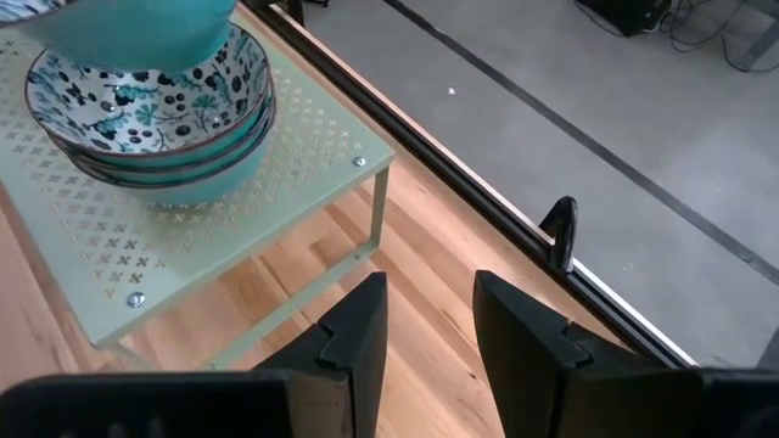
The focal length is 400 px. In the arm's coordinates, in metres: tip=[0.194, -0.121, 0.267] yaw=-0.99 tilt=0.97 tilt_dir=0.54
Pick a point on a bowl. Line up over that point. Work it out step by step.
Bowl: at (152, 117)
Spot straight below the gripper: (391, 426)
Gap right in the picture ≈ -0.160 m
Gap up in the picture ≈ 0.146 m
Picture right, in the arm's axes = (cos(yaw), sin(yaw)) = (cos(-0.99), sin(-0.99)) = (0.549, -0.836)
Picture up, in the arm's axes = (-sin(yaw), cos(yaw)) = (0.836, 0.549)
Move = gap right * picture right + gap up * picture up = -0.160 * (0.549, -0.836) + 0.146 * (0.836, 0.549) = (0.034, 0.214) m
New position = tip + move = (0.194, -0.121) + (0.034, 0.214) = (0.228, 0.093) m
Length of the move = sqrt(0.034^2 + 0.214^2) = 0.217 m
Lined up to begin with (within 0.02 m)? 0.217 >= 0.02, so no
